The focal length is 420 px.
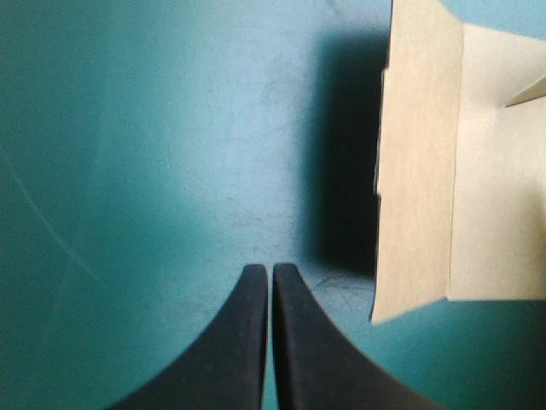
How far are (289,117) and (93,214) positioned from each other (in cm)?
12.2

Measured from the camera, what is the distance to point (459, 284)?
274 mm

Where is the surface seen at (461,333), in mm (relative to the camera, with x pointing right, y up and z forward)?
(128, -100, 284)

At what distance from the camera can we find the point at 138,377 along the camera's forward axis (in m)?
0.233

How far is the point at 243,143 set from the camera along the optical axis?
0.245 meters

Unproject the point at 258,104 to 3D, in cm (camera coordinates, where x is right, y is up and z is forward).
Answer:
(-0.7, 4.6, 24.6)

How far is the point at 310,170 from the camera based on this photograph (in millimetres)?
256

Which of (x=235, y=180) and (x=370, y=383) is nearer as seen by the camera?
(x=370, y=383)

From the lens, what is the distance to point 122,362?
231 mm

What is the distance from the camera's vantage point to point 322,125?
257 mm

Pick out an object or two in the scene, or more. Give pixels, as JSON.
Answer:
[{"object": "box", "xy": [418, 171]}]

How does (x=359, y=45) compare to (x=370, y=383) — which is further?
(x=359, y=45)

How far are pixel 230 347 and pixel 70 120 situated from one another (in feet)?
0.606

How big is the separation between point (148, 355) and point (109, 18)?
0.600ft

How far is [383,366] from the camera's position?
27.0 cm

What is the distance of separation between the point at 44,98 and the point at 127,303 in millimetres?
116

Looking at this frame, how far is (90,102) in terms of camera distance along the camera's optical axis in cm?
22.3
